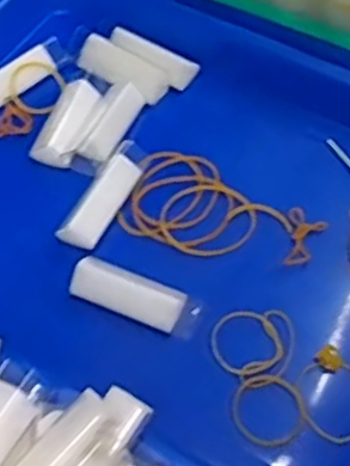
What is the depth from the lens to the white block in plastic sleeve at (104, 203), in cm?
40.3
